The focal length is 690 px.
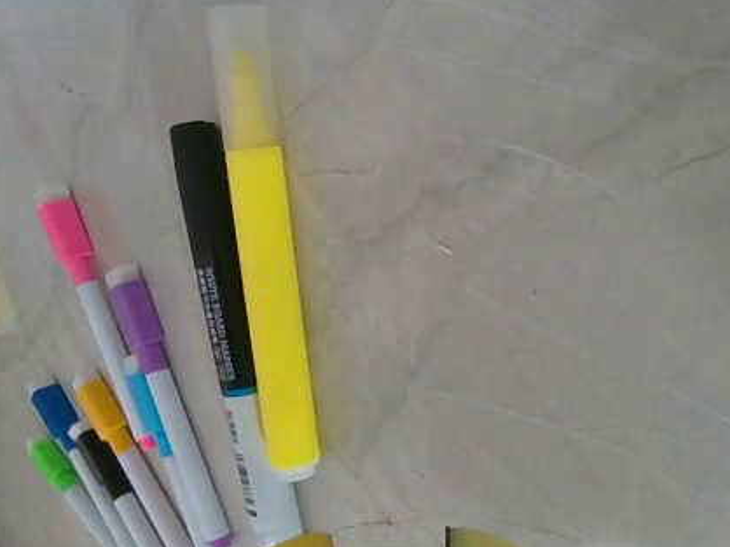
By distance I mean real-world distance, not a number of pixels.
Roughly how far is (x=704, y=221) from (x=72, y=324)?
0.277 m

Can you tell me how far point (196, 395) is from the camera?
25.4 centimetres

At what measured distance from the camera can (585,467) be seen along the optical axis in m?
0.147

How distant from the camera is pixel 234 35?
19.3 cm

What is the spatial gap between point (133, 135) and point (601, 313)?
0.176 meters

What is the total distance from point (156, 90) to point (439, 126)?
0.375ft

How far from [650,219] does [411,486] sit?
0.325 feet

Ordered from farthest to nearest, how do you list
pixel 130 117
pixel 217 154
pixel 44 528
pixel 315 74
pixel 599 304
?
pixel 44 528 > pixel 130 117 > pixel 217 154 > pixel 315 74 > pixel 599 304

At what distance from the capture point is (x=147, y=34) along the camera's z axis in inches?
8.80

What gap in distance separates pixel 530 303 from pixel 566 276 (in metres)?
0.011

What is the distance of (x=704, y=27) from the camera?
4.52 inches

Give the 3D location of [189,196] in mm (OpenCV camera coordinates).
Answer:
(-51, -22, 203)

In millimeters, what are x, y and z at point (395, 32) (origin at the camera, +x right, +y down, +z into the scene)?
(7, -54, 158)

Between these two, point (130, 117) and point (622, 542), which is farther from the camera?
point (130, 117)

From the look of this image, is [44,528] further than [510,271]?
Yes

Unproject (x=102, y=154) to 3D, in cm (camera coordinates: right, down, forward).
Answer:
(-9.8, -4.4, 26.1)

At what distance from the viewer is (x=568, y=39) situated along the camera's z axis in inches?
5.16

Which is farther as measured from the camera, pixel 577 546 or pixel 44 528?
pixel 44 528

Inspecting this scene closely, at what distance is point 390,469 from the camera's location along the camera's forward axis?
0.191 meters

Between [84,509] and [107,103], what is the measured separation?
0.208m

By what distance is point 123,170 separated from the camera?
25.3 cm

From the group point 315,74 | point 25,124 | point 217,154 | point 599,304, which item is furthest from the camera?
point 25,124

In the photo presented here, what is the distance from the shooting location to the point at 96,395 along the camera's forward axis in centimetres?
30.0
